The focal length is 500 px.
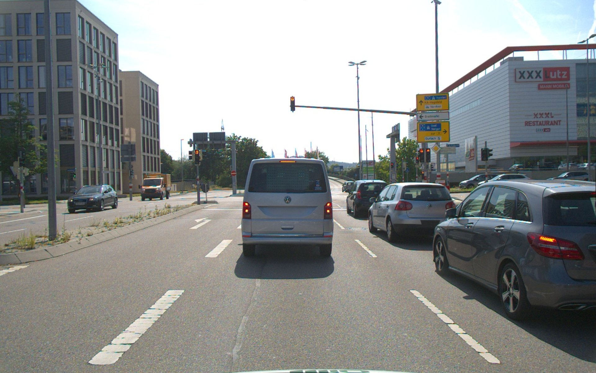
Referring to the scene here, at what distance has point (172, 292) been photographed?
7040 millimetres

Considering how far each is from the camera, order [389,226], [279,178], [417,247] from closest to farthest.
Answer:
[279,178] < [417,247] < [389,226]

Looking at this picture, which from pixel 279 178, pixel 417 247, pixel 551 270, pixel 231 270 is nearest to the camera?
pixel 551 270

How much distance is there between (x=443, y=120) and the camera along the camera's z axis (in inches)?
1206

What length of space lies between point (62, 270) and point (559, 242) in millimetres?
7775

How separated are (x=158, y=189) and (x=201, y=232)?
3662cm

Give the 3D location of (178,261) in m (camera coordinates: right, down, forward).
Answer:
(-2.40, 1.43, 9.64)

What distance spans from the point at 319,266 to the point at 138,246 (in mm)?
4910

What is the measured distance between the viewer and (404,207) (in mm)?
12458

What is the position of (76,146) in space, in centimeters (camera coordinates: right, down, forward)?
(-3191, -498, 7053)

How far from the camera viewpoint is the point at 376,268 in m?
8.89

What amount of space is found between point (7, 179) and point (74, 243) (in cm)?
7004

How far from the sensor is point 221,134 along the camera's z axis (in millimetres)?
56524

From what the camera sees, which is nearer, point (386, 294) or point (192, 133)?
point (386, 294)

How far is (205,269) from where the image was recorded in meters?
8.79

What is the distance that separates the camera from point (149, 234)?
1454 cm

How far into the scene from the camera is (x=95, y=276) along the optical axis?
319 inches

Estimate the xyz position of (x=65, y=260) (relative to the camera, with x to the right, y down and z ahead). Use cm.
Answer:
(-457, 142, 966)

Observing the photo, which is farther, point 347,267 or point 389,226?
point 389,226

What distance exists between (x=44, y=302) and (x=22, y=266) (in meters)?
3.17

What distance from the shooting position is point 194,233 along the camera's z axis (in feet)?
48.1

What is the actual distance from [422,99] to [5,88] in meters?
64.1
